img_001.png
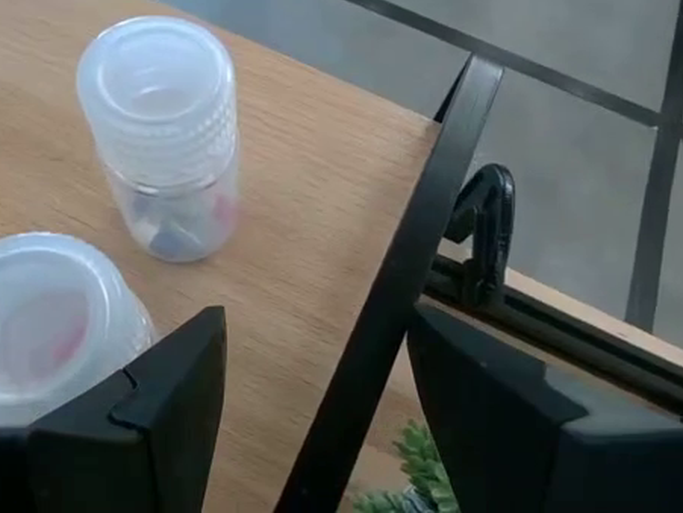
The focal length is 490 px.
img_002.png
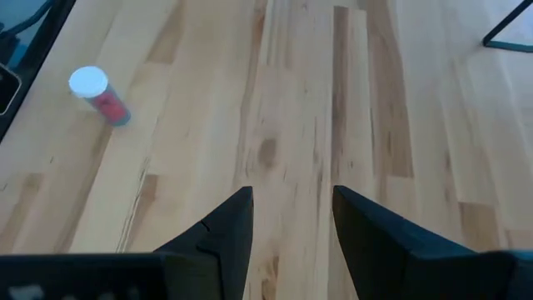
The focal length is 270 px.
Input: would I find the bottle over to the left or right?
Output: left
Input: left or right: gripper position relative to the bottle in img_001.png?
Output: right
